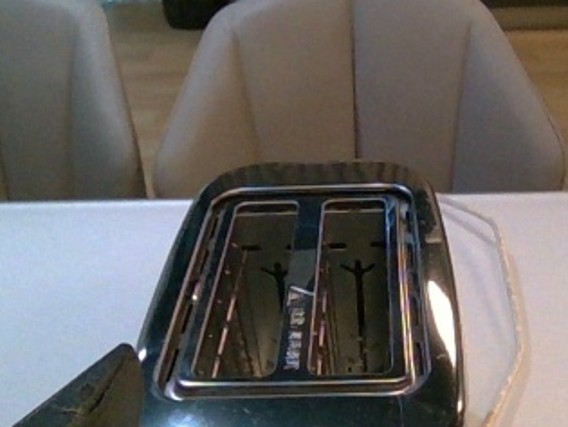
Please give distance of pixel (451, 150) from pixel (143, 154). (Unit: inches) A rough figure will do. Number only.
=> 16
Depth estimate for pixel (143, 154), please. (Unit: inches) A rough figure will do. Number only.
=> 39
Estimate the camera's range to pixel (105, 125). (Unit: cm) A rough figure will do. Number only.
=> 93
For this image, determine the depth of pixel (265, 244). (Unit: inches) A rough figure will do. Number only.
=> 17
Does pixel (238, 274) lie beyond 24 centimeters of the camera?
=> Yes.
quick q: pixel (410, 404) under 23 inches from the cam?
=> Yes.
